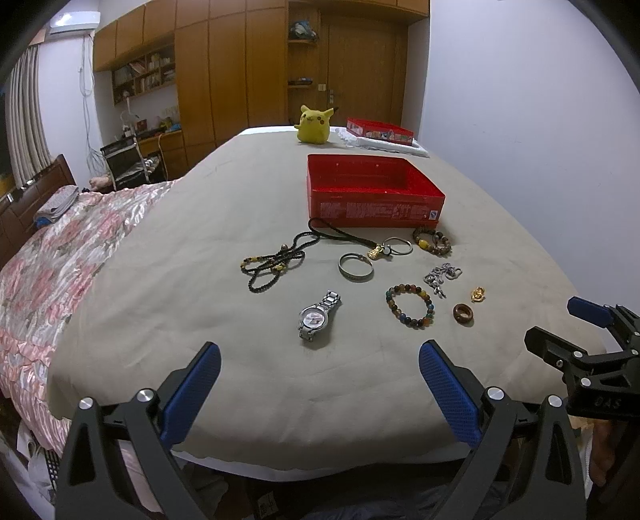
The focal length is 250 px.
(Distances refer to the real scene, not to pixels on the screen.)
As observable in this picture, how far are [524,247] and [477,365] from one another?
37.3 cm

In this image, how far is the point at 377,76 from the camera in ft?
6.981

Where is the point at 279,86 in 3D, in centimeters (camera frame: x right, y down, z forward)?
(-36.7, -169.7, 174.8)

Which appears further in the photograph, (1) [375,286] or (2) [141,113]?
(2) [141,113]

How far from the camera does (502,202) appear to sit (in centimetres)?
110.7

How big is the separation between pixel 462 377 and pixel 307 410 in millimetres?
164

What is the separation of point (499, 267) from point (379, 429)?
349 mm

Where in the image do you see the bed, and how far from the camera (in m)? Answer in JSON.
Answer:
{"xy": [168, 248], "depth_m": 0.368}

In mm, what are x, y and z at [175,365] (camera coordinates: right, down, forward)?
(-157, 101, 219)

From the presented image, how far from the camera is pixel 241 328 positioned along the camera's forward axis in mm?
262

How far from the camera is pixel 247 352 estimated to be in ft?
0.790

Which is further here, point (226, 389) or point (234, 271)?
point (234, 271)

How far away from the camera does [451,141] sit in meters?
1.540

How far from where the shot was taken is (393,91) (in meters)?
2.253

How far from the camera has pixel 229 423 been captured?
185 mm

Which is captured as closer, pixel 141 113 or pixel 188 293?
pixel 188 293

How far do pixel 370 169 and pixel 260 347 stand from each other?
0.502m

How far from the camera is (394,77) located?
2.122 metres
